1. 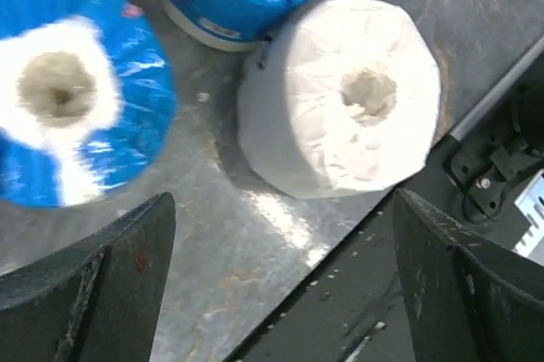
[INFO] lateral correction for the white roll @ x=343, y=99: 3.5 cm to the right
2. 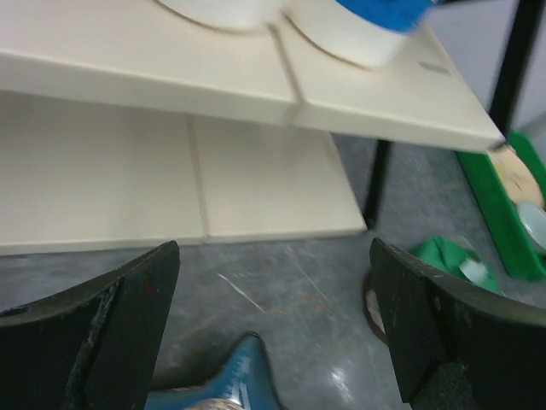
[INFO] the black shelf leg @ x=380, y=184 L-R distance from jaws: 14.8 cm to the right
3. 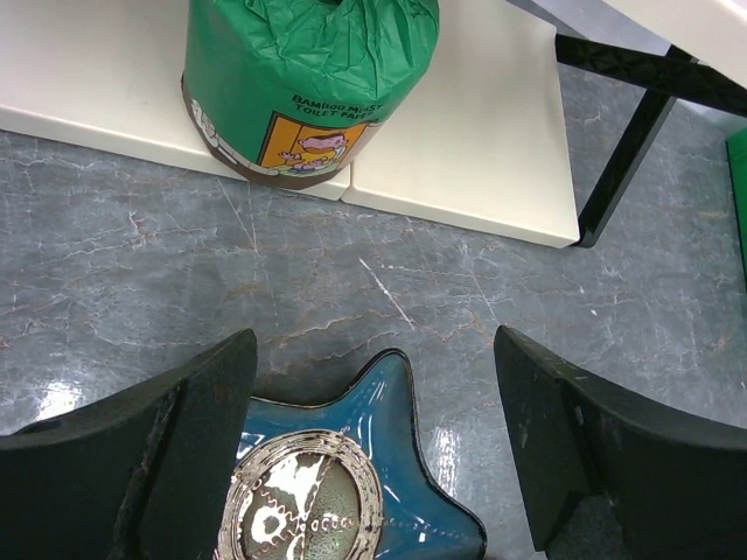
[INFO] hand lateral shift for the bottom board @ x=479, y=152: 8.6 cm to the right
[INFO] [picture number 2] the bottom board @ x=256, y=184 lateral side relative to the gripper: left
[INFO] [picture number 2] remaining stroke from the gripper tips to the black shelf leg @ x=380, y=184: 24.8 cm
